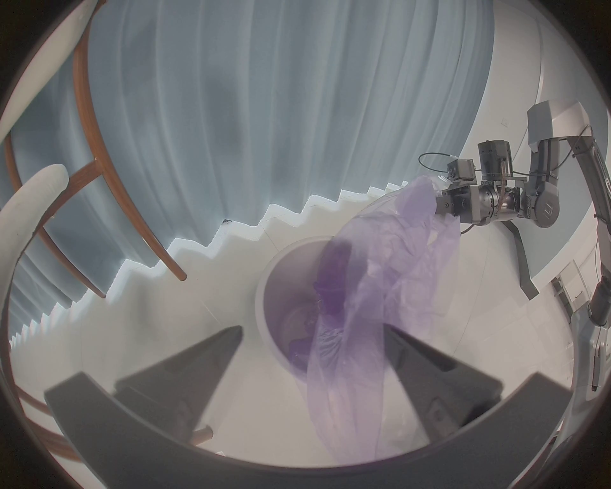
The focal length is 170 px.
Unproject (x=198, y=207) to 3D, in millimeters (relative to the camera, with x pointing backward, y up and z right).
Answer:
(-412, 104, -300)

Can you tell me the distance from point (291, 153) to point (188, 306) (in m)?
0.547

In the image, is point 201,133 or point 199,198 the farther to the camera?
point 199,198

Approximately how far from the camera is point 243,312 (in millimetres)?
400

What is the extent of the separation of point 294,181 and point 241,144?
0.236 metres

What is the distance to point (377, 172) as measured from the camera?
2.623 ft

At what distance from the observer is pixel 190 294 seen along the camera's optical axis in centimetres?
40.4

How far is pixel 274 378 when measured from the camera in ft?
0.985

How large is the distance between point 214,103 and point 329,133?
1.322ft

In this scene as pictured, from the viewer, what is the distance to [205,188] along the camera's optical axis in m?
0.419

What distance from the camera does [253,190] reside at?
0.463 m

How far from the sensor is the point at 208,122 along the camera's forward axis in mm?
322

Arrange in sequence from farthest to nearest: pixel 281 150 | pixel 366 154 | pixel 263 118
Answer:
pixel 366 154 > pixel 281 150 > pixel 263 118

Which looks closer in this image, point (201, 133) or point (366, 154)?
point (201, 133)

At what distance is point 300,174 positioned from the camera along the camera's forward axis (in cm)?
53.0

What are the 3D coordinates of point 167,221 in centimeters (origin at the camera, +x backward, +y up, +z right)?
(-42.9, 7.4, -43.5)

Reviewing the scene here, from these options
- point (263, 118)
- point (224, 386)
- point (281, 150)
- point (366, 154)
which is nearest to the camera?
point (224, 386)

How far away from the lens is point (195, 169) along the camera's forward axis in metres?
0.359

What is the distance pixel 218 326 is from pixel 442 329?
65.7 centimetres

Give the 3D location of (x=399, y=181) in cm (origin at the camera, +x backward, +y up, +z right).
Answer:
(-98.4, 42.3, 63.4)

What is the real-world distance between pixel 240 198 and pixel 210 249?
20.3 cm

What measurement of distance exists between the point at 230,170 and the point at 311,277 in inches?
14.38

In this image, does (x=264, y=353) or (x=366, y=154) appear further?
(x=366, y=154)
